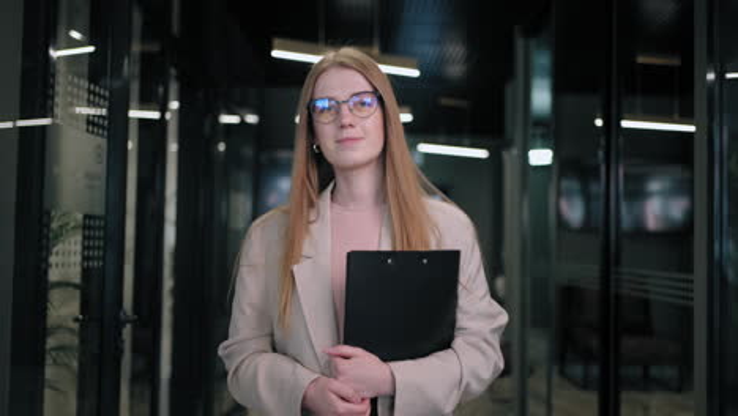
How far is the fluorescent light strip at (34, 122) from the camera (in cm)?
177.7
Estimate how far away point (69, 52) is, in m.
2.070
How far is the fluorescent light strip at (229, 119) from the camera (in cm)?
449.6
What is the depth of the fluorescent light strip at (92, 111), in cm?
220.4
